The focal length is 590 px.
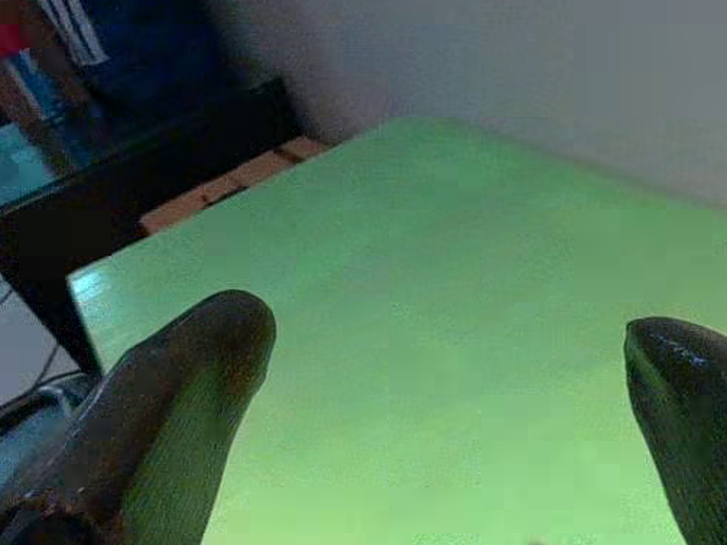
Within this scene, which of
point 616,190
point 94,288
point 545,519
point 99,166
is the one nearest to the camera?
point 545,519

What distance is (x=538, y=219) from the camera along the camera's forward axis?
0.491 m

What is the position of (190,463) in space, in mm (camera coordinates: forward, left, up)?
(75, 22, -24)

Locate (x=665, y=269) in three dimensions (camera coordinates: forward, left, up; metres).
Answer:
(0.399, -0.213, 0.002)

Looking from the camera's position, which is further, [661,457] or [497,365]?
[497,365]

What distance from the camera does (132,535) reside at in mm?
63

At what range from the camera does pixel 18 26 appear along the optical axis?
41.99 inches

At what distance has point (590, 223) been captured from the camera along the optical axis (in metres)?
0.465

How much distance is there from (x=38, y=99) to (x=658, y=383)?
4.189 feet

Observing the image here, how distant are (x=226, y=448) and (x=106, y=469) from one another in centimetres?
3.0

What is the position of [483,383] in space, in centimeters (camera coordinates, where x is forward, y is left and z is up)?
(38.2, -8.0, -7.4)

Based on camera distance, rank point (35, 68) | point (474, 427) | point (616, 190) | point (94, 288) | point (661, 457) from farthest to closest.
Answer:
1. point (35, 68)
2. point (94, 288)
3. point (616, 190)
4. point (474, 427)
5. point (661, 457)

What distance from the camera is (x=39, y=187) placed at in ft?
3.037

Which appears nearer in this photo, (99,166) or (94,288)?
(94,288)

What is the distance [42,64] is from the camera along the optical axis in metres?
1.110

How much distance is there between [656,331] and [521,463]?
0.867 ft

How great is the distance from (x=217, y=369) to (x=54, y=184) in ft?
3.158

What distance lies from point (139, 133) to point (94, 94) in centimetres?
26.8

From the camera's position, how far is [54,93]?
114.0 centimetres

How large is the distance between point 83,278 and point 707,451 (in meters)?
0.710

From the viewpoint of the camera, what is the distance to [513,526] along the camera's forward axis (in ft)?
0.995

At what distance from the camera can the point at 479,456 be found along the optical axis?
0.342 metres

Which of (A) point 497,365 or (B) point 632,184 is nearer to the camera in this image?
(A) point 497,365
